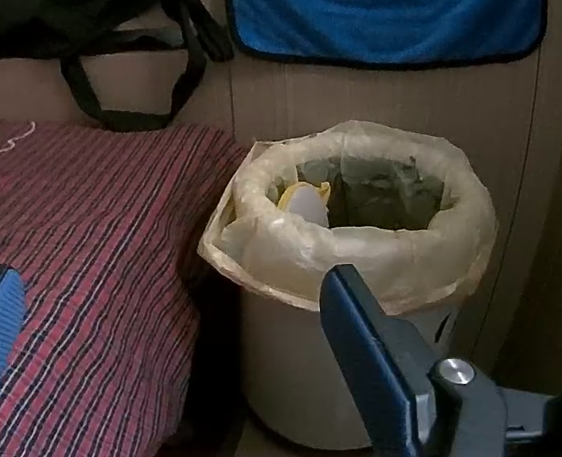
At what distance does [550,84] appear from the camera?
1.627 ft

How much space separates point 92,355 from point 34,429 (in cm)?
7.3

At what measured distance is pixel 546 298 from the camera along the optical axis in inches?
22.26

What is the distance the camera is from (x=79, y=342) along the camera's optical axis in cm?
30.8

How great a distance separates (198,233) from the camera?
494mm

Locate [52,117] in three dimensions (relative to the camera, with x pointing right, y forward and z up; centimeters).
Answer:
(-31.4, 61.8, 15.0)

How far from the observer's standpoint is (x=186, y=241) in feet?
1.54

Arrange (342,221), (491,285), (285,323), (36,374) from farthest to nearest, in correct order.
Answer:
(491,285) → (342,221) → (285,323) → (36,374)

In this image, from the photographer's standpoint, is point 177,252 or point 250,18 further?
point 250,18

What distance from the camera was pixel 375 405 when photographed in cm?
8.9

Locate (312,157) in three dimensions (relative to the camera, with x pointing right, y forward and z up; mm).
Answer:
(34, 531, 75)

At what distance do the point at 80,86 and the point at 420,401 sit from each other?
1.992 feet

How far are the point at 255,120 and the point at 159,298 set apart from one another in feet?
0.86

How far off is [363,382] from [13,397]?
9.39 inches

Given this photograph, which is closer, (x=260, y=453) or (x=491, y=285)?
(x=260, y=453)

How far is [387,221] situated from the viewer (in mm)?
557

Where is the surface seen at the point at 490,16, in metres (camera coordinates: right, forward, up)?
(0.235, 0.461, 0.209)

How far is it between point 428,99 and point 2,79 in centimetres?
57.3

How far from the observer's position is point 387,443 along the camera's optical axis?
0.269ft

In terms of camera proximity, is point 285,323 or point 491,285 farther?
point 491,285

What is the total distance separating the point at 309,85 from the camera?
21.41 inches

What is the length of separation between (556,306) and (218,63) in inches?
19.88

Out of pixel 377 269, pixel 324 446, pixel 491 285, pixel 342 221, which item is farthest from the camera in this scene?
pixel 491 285
